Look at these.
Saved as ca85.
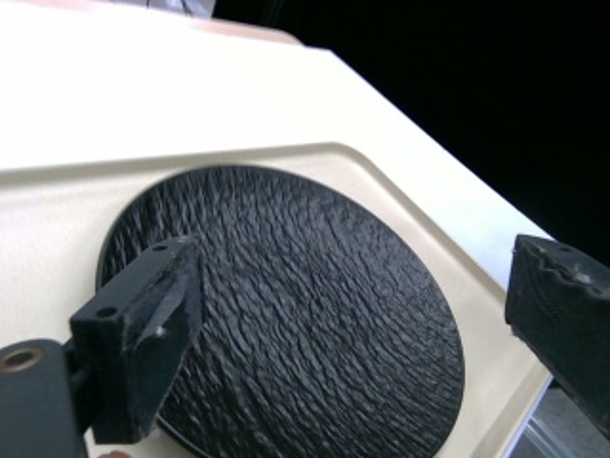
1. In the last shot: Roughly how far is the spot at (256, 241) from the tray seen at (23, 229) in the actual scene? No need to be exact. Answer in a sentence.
The actual distance between the spot at (256, 241) and the tray seen at (23, 229) is close to 12 centimeters.
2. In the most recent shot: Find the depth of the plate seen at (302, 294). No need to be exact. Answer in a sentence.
Seen from the camera, the plate seen at (302, 294) lies at a depth of 24 centimeters.
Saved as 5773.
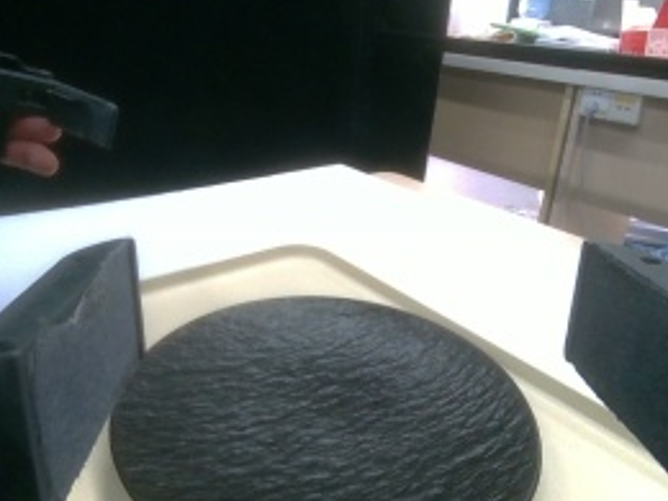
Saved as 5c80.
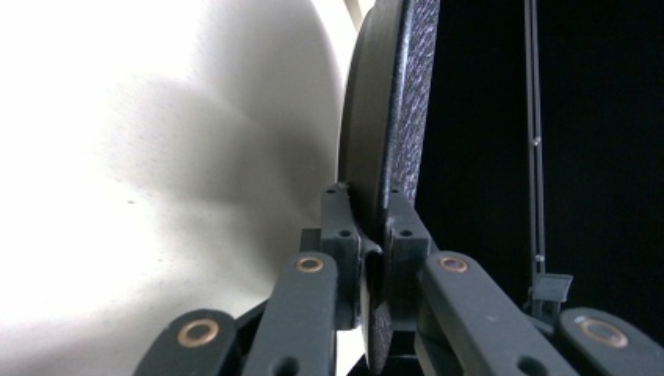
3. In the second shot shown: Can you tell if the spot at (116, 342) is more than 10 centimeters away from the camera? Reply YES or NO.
NO.
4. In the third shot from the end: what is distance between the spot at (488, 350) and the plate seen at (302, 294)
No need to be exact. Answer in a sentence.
The 3D distance between the spot at (488, 350) and the plate seen at (302, 294) comes to 14 centimeters.
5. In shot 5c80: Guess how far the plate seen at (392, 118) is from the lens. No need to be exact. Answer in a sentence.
The distance from the camera to the plate seen at (392, 118) comes out to 9 centimeters.
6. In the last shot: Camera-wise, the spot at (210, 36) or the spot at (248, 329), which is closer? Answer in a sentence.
In the comparison between the spot at (210, 36) and the spot at (248, 329), the closer to the camera is the spot at (248, 329).
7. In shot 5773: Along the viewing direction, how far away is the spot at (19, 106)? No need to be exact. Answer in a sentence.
The distance from the camera to the spot at (19, 106) comes out to 28 centimeters.
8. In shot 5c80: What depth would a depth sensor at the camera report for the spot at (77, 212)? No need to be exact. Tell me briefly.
The spot at (77, 212) is at a depth of 7 centimeters.
